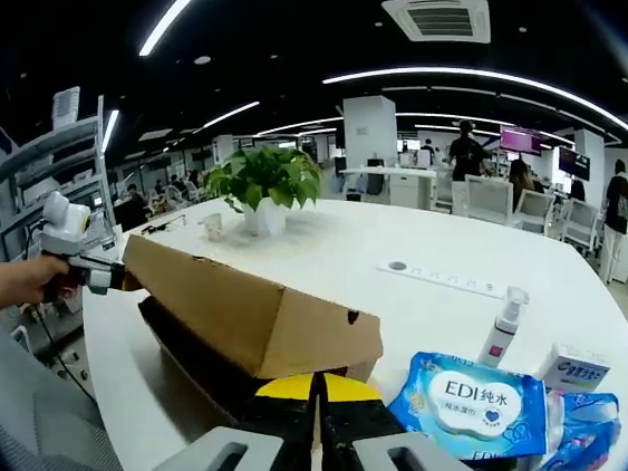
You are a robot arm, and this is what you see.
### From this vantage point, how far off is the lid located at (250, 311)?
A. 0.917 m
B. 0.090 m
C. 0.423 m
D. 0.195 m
B

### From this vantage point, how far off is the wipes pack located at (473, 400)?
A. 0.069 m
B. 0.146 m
B

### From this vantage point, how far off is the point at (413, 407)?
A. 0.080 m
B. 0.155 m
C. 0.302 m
B

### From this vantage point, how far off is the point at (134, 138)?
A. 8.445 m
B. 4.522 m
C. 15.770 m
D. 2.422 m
B

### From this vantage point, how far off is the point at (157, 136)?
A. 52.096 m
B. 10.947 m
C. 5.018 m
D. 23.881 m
C

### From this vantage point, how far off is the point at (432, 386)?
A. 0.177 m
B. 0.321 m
A

